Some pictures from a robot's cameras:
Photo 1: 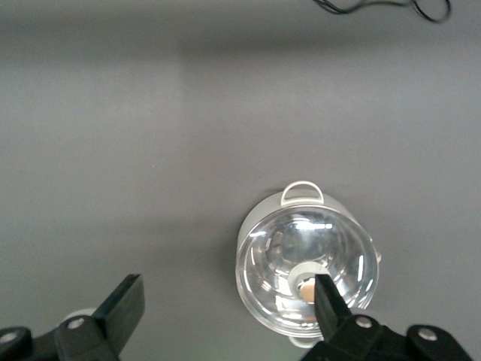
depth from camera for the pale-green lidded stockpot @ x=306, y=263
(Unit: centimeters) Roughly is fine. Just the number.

46

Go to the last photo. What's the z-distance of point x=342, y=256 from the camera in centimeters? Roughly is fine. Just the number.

58

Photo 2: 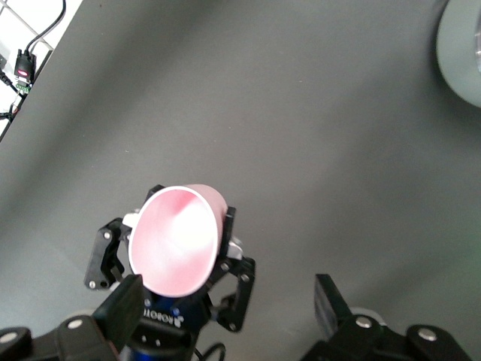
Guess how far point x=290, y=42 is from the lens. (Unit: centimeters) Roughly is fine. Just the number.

52

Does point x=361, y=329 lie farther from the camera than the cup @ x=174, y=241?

No.

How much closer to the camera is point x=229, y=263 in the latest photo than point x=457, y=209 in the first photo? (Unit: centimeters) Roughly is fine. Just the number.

36

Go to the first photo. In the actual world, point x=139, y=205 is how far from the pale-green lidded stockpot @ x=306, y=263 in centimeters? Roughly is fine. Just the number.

37

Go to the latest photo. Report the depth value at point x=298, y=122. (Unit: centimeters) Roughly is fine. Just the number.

57

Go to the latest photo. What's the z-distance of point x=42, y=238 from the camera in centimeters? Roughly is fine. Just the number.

79

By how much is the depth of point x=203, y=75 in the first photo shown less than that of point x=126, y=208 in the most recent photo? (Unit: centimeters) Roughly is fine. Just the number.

13

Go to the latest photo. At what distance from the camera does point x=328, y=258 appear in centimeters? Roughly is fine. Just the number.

65

